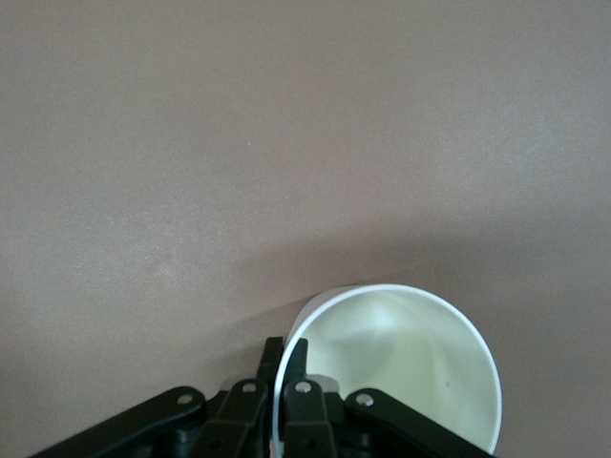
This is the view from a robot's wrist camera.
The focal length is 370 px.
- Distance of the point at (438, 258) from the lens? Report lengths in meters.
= 0.202
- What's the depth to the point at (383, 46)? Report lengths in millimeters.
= 208
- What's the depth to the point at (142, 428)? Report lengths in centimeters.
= 9.7
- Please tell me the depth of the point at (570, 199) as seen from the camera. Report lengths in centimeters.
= 20.7
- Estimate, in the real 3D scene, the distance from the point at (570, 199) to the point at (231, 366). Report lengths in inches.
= 8.2
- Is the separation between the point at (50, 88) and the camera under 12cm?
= Nope
